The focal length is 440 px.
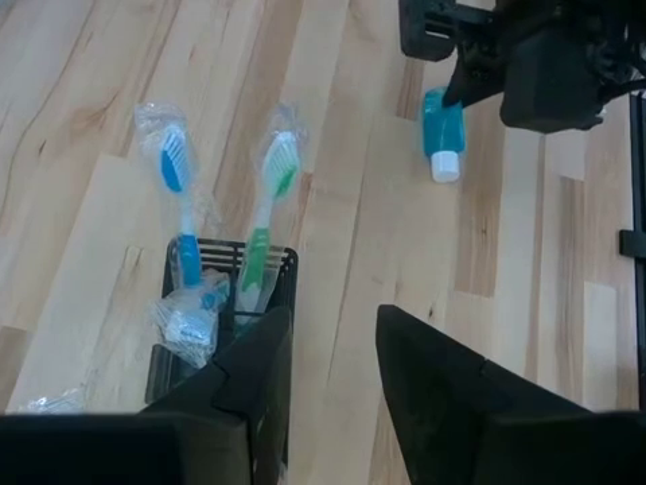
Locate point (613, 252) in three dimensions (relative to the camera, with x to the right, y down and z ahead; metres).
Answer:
(0.275, 0.010, 0.427)

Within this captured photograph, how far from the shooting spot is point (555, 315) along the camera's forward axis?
15.57 inches

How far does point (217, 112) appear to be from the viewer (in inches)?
14.92

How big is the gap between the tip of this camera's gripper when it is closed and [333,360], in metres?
0.244

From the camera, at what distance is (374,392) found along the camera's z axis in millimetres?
343

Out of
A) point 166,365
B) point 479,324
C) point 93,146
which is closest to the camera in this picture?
point 166,365

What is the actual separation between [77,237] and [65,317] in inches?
2.40

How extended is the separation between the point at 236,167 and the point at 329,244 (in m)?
0.103

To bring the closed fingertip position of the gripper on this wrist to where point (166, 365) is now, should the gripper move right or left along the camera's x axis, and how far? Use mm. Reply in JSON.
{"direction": "left", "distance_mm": 89}

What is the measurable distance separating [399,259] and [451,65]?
0.216 metres

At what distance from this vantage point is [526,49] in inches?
11.07

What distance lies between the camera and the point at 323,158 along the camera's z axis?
389mm

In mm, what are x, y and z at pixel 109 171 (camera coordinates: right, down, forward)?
(-174, -57, 344)

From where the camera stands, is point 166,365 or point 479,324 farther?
point 479,324

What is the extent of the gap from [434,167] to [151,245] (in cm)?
24.8

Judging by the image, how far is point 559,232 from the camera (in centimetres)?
42.1

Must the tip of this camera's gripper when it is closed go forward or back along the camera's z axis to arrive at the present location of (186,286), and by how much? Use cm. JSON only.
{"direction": "forward", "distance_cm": 13.1}

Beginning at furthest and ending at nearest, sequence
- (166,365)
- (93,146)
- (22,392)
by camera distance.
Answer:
(93,146) → (22,392) → (166,365)

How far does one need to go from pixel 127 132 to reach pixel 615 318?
46.2 cm

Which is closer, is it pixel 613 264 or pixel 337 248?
pixel 337 248

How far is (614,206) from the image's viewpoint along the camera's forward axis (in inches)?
17.43

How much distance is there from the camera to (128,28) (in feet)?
1.257

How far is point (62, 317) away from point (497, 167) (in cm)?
39.7

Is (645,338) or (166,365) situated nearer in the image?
(166,365)

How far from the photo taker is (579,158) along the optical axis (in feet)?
1.478

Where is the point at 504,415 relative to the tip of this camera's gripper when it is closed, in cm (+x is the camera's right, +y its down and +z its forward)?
(2.0, 0.3, -5.2)

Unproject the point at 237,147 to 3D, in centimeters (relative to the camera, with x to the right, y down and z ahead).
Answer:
(-7.4, -8.2, 37.4)
